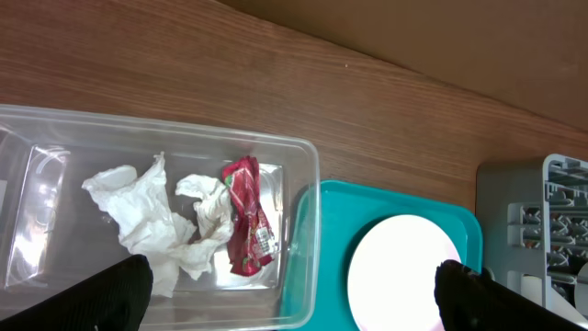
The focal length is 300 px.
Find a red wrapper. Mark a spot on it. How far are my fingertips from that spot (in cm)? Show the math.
Where the fingertips would meet: pixel (292, 272), depth ≈ 9.5 cm
Red wrapper: pixel (250, 246), depth ≈ 34.2 cm
Ahead = object depth - fingertip depth = 34.2 - 9.5 = 24.7 cm
Right of the fingertips ≈ -5.1 cm
Down from the fingertips ≈ 5.8 cm
Straight-line distance = √(ahead² + right² + down²) = √(24.7² + (-5.1)² + 5.8²) = 25.9 cm
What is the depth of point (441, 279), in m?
0.093
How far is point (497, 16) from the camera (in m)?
0.351
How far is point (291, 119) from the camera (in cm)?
42.7
